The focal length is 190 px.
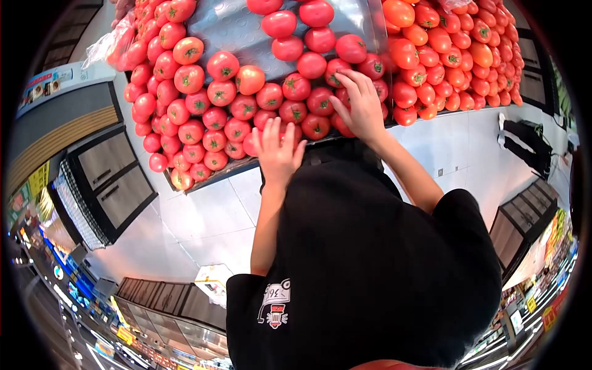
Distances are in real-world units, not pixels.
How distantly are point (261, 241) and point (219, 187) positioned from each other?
4.165 feet

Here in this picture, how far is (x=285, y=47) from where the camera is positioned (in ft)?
0.970

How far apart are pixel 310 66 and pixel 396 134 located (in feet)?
3.928

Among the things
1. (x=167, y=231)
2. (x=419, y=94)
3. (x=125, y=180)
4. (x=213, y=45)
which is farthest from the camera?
(x=167, y=231)

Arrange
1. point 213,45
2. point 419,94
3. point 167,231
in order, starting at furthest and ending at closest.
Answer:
point 167,231, point 419,94, point 213,45

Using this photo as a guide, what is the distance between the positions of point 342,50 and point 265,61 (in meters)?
0.178

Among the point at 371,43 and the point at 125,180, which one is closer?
the point at 371,43

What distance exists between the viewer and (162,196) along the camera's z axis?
163.0cm

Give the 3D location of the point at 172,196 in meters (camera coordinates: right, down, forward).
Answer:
(-1.206, 0.029, 1.584)

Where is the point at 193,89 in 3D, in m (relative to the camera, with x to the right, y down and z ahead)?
(-0.223, -0.228, 0.323)

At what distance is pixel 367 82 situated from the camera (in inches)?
12.07

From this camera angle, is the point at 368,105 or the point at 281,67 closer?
the point at 368,105

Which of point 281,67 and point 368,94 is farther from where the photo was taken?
point 281,67

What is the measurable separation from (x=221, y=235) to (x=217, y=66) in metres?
1.839

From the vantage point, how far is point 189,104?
367mm

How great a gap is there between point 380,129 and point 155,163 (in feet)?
2.099

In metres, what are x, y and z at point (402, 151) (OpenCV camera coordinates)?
(0.226, -0.090, 0.350)

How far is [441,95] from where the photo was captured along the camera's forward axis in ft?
1.146

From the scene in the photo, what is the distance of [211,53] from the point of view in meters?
0.306

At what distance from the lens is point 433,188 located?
0.331 metres

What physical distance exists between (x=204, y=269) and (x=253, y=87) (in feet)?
7.590

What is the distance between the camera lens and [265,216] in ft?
1.542

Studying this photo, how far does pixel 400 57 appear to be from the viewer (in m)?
0.260
